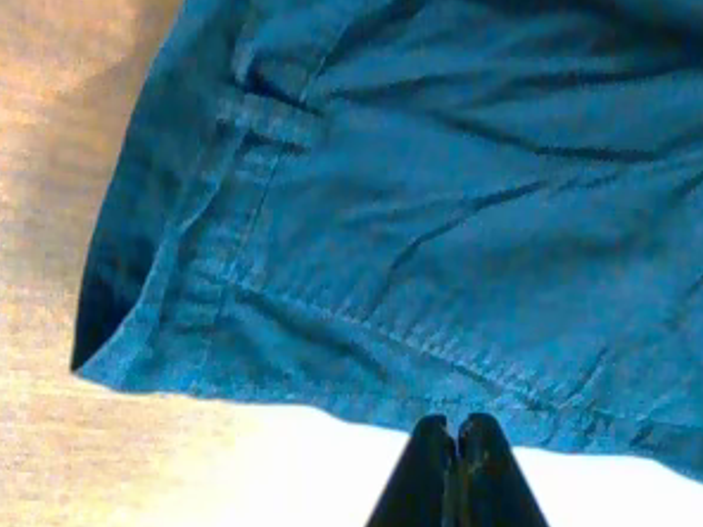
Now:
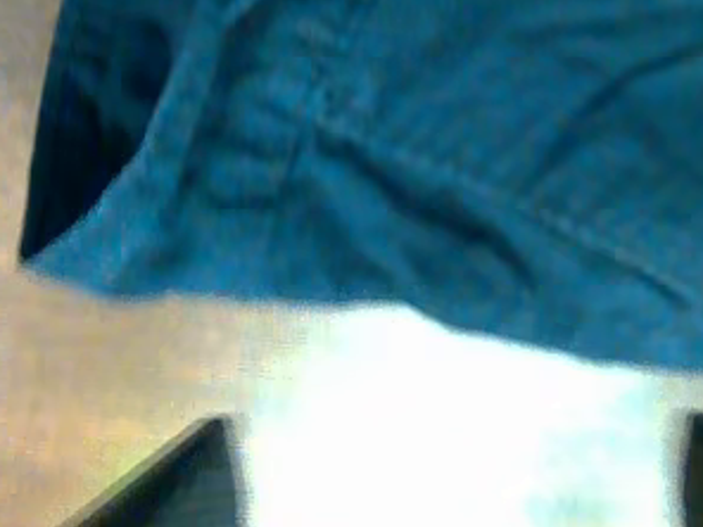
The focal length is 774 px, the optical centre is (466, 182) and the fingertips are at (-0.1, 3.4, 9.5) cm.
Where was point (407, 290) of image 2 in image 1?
[301, 386]
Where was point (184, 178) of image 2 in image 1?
[161, 317]
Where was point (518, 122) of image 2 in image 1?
[353, 274]
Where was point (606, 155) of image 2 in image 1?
[413, 290]
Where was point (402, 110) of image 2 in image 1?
[282, 272]
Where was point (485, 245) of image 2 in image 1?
[351, 357]
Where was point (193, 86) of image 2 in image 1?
[165, 265]
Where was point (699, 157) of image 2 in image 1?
[471, 286]
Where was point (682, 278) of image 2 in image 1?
[484, 368]
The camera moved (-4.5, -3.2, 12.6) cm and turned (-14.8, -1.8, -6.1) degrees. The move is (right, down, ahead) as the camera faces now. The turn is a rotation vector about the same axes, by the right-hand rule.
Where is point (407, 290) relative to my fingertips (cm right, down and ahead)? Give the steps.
Match in image 1: (301, 386)
Lens distortion: small
Without the rotation = (301, 386) rotated by (14.8, 1.8, 6.1) degrees = (321, 165)
Shift in y = 165 - 290 = -125 px
Pixels from centre = 165 - 182 = -17 px
Depth = (focal length * move down - pixels from centre * move ahead) / shift = (774 * (-3.2) - (-17) * 12.6) / (-125) = (-2476.8 - (-214.2)) / (-125) = -2262.6 / (-125) = 18.1 cm
Right of the camera = (x - centre x) * depth / focal length = (407 - 466) * 18.1 / 774 = -1.4 cm
Down from the camera = (y - centre y) * depth / focal length = (290 - 182) * 18.1 / 774 = 2.5 cm
From the fingertips = (right, down, depth) - fingertips = (-1.4, 2.5, 18.1) - (-0.1, 3.4, 9.5) = (-1.3, -0.9, 8.6) cm
Would closing now pinch that exact spot? no
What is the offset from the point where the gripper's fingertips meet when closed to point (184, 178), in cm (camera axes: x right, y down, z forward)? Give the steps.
Match in image 1: (161, 317)
Lens distortion: small
Without the rotation = (161, 317) rotated by (14.8, 1.8, 6.1) degrees = (189, 84)
Shift in y = 84 - 178 = -94 px
Pixels from centre = 84 - 182 = -98 px
Depth = (focal length * move down - pixels from centre * move ahead) / shift = (774 * (-3.2) - (-98) * 12.6) / (-94) = (-2476.8 - (-1234.8)) / (-94) = -1242 / (-94) = 13.2 cm
Right of the camera = (x - centre x) * depth / focal length = (184 - 466) * 13.2 / 774 = -4.8 cm
Down from the camera = (y - centre y) * depth / focal length = (178 - 182) * 13.2 / 774 = -0.1 cm
From the fingertips = (right, down, depth) - fingertips = (-4.8, -0.1, 13.2) - (-0.1, 3.4, 9.5) = (-4.7, -3.5, 3.7) cm
Would closing now pinch that exact spot? no
